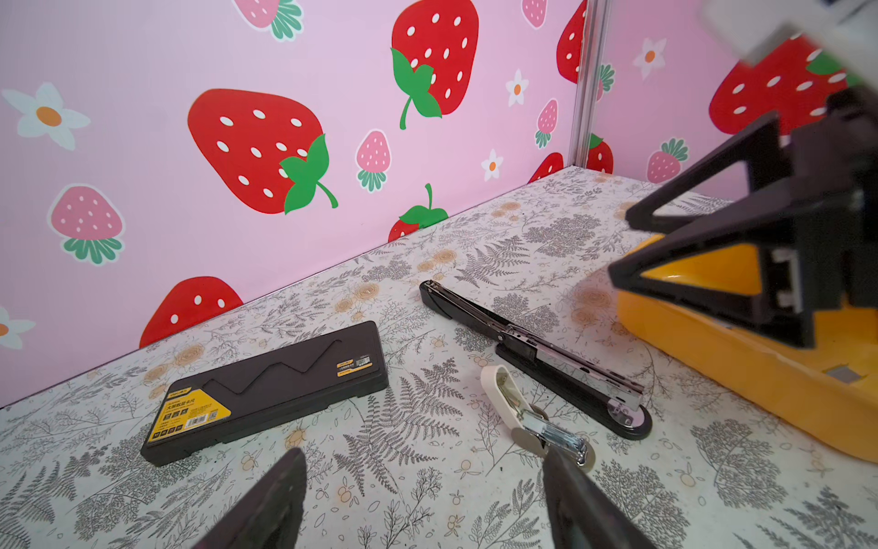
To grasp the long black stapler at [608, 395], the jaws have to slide right.
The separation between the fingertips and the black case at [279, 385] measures 293 millimetres.
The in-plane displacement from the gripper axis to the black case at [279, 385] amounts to 157 millimetres left and 152 millimetres down.
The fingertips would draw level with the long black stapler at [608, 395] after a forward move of 141 millimetres.
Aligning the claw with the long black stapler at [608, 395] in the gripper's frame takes 165 millimetres right and 115 millimetres down.
